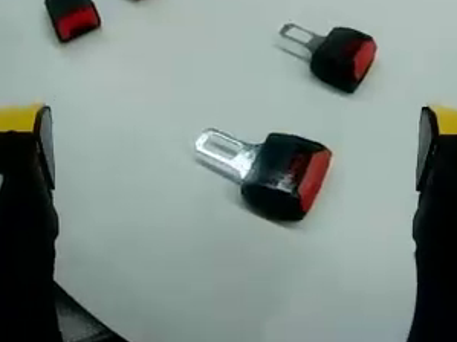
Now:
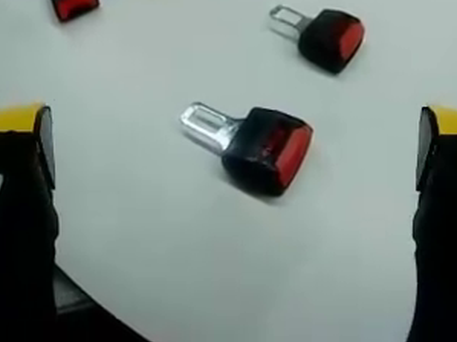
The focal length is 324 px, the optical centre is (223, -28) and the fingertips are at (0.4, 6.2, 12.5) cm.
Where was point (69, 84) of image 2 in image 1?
[71, 105]
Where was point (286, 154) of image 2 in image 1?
[307, 180]
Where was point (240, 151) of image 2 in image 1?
[260, 178]
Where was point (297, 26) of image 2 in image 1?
[308, 45]
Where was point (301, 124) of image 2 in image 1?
[321, 148]
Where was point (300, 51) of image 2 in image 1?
[312, 70]
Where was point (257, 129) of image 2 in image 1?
[276, 155]
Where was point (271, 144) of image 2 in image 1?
[292, 170]
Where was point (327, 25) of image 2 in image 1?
[339, 43]
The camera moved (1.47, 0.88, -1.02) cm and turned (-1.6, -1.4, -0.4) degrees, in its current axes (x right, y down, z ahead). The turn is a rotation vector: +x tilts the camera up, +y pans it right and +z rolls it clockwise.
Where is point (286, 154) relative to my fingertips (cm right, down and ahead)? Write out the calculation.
Match in image 1: (307, 180)
Lens distortion: too large to triangulate
Depth by eye: about 17.7 cm
Right of the camera: about 4.0 cm
Down from the camera: about 11.5 cm
From the fingertips = (right, down, depth) - fingertips = (4.0, 11.5, 17.7) - (0.4, 6.2, 12.5) = (3.6, 5.3, 5.2) cm
Between the fingers? no
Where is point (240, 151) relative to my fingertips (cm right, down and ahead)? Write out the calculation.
Match in image 1: (260, 178)
Lens distortion: too large to triangulate
Depth by eye: about 18.3 cm
Right of the camera: about 1.1 cm
Down from the camera: about 11.4 cm
From the fingertips = (right, down, depth) - fingertips = (1.1, 11.4, 18.3) - (0.4, 6.2, 12.5) = (0.7, 5.2, 5.8) cm
Between the fingers? no
